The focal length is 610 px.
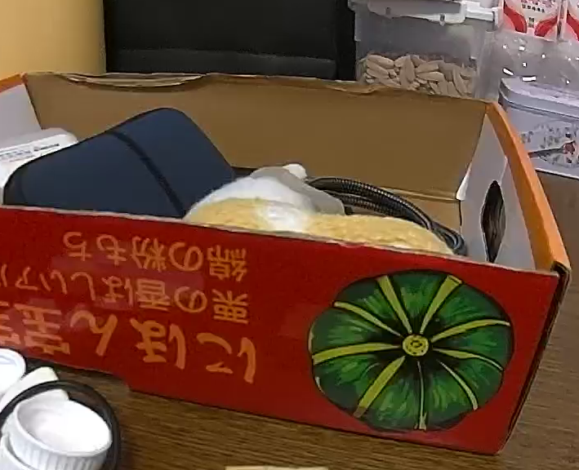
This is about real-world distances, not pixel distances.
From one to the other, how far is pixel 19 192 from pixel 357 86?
8.43 inches

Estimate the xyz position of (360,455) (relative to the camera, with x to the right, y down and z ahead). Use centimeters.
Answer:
(2.3, 6.9, 18.3)

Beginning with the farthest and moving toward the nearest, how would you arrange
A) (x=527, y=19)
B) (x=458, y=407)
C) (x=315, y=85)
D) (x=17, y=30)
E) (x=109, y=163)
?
1. (x=527, y=19)
2. (x=17, y=30)
3. (x=315, y=85)
4. (x=109, y=163)
5. (x=458, y=407)

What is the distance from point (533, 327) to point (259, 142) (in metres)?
0.26

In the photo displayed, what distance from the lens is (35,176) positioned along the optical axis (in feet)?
0.76

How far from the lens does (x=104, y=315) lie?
189 mm

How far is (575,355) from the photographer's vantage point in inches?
9.39

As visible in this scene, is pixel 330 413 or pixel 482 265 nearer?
pixel 482 265

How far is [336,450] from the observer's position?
18.4cm

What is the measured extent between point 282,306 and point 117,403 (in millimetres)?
73

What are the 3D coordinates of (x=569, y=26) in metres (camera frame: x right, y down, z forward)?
(0.252, -0.201, 0.494)

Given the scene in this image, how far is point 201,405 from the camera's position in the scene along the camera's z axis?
200mm

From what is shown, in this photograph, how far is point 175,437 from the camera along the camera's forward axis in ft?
0.61

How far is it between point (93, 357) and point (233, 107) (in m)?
0.23

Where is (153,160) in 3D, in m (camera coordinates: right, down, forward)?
(-0.064, -0.037, 0.284)

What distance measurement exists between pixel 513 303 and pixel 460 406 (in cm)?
3.9

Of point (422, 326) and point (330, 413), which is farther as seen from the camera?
point (330, 413)

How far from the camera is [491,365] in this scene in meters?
0.17

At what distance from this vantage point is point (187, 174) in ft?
0.98

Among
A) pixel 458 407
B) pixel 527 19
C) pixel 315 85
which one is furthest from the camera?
pixel 527 19

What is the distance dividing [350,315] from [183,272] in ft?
0.16

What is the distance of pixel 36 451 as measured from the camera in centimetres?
14.8
